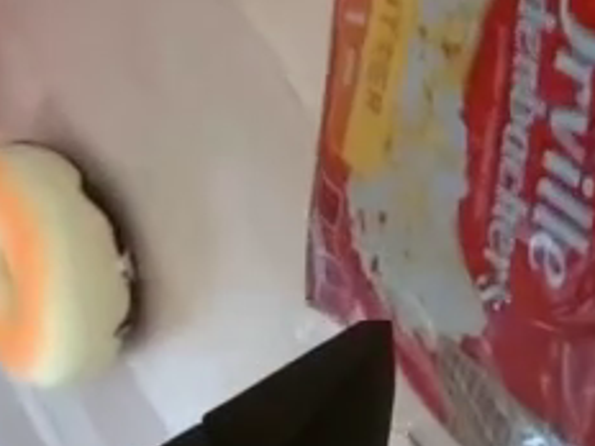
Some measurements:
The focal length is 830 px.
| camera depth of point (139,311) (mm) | 301 |
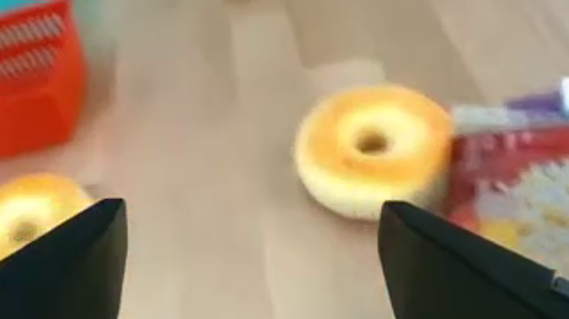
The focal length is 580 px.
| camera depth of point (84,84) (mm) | 425 |
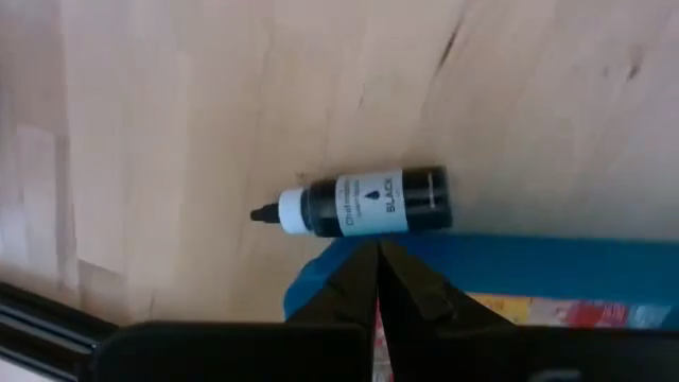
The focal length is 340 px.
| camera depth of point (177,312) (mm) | 280 |
